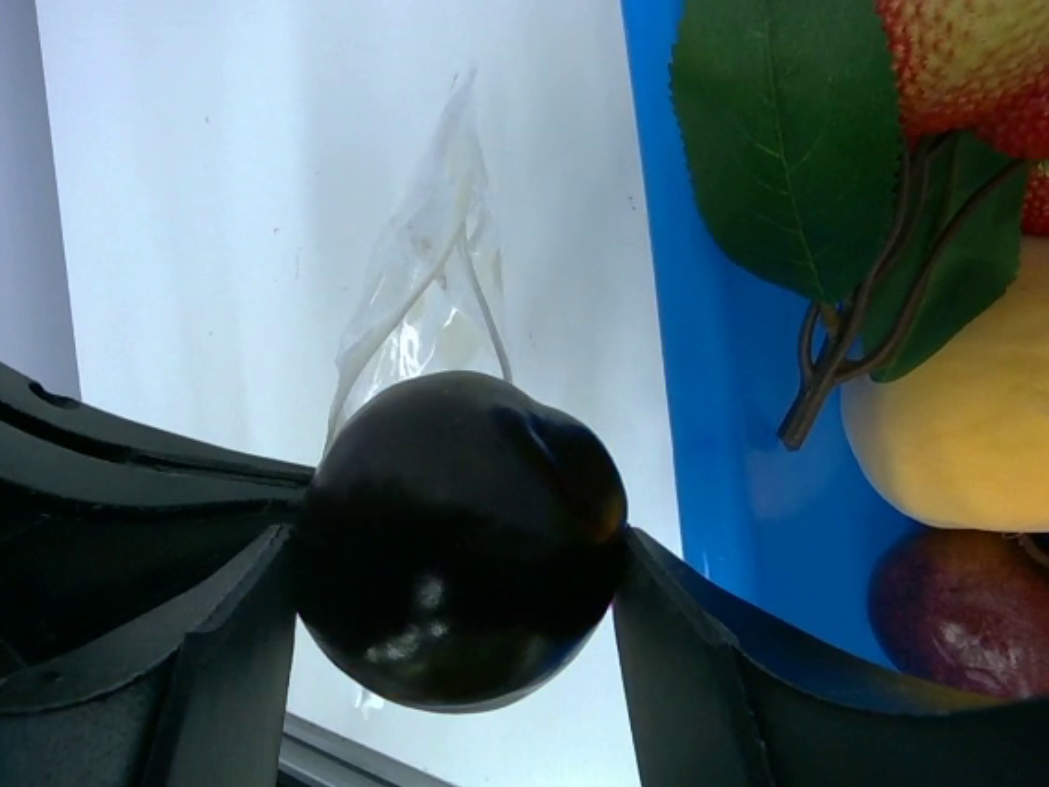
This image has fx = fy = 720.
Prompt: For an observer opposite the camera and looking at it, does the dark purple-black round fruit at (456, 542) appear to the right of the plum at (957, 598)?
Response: Yes.

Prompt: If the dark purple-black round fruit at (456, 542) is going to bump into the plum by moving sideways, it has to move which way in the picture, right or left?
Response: Right.

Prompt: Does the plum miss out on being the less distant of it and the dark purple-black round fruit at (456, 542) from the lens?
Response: Yes.

